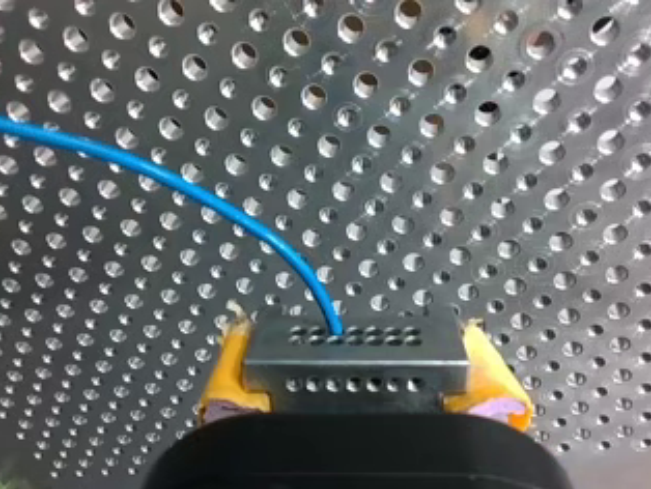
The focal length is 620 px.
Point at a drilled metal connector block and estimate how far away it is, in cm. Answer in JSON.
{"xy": [382, 367], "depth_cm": 11.2}
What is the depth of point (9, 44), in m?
0.235
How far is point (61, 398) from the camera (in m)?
0.367
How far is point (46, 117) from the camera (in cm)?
25.2
